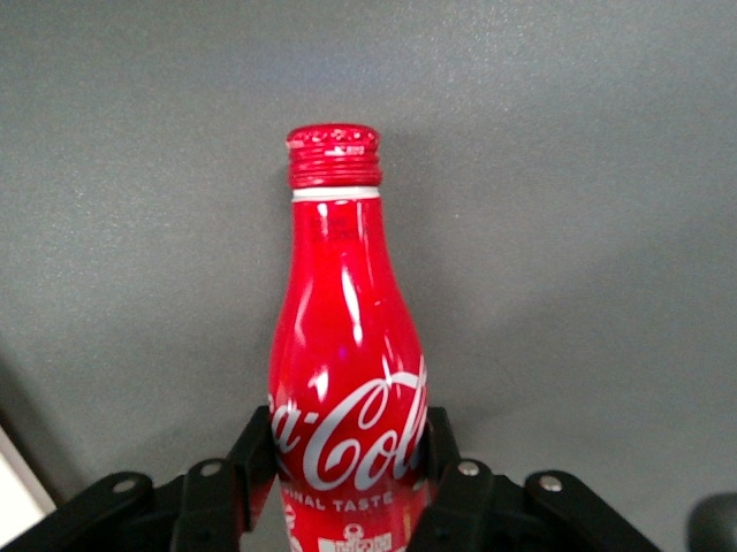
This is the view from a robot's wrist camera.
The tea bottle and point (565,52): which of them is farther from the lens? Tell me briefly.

I can't see the tea bottle here.

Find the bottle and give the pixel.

(342,346)

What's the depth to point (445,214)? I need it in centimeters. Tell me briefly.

The z-distance from the camera to point (445,214) is 16.2 centimetres.

